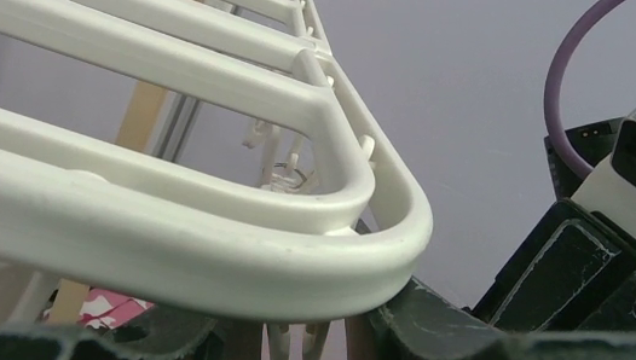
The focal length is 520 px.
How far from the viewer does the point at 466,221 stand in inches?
24.31

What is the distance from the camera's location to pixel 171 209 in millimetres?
71

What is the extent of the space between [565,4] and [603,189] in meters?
0.431

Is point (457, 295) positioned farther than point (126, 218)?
Yes

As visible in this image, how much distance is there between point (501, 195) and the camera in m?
0.599

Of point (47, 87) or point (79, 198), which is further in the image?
point (47, 87)

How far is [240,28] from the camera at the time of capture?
0.721 feet

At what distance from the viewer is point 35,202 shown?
0.067 m

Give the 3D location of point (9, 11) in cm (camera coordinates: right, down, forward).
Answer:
(-8.3, -4.5, 13.6)

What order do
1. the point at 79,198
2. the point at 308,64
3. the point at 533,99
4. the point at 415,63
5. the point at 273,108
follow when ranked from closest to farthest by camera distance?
the point at 79,198, the point at 273,108, the point at 308,64, the point at 533,99, the point at 415,63

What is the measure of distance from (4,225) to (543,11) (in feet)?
2.008

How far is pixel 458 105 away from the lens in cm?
61.6

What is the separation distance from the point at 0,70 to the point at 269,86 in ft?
1.617

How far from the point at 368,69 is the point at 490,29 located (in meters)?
0.153

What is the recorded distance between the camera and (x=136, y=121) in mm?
447

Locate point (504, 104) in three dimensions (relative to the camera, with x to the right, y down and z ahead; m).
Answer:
(0.212, -0.086, 0.593)

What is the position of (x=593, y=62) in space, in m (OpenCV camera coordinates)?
(0.290, -0.124, 0.548)

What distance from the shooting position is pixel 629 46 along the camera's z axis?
0.532 metres

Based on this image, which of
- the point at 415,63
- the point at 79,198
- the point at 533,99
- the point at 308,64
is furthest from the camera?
the point at 415,63

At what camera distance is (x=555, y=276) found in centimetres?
20.3

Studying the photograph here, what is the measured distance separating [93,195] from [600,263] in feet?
0.615
